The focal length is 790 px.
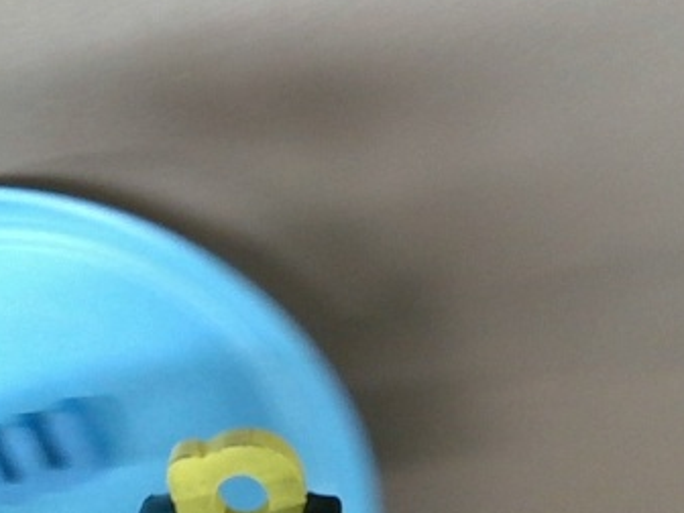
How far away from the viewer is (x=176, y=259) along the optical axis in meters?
0.19

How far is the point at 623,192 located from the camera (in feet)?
0.74

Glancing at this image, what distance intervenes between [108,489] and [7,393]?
1.62 inches

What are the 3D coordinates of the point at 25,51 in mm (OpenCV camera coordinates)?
(-81, -53, 197)

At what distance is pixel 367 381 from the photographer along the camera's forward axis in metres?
0.23

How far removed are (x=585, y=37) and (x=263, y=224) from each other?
0.10 metres

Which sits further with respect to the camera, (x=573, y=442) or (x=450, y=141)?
(x=573, y=442)

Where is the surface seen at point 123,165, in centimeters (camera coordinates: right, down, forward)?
(-5.9, -2.4, 20.8)

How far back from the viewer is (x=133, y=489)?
0.23 m

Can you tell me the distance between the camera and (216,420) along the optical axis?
0.728 feet

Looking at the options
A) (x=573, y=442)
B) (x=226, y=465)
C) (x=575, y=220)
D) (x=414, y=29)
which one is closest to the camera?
(x=226, y=465)

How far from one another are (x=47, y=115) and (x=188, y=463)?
0.10m

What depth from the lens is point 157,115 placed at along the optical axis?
0.20 metres

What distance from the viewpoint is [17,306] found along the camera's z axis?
20.8cm

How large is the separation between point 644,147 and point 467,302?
0.211 feet

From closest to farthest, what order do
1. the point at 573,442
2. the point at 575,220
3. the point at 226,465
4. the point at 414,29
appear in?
the point at 226,465
the point at 414,29
the point at 575,220
the point at 573,442

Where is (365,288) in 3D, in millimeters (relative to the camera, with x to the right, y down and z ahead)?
(6, 9, 225)

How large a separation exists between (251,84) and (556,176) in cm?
8.7

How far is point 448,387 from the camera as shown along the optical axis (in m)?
0.24

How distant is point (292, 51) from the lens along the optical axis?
0.20 meters

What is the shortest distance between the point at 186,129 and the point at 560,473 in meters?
0.15

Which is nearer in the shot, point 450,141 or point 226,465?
point 226,465
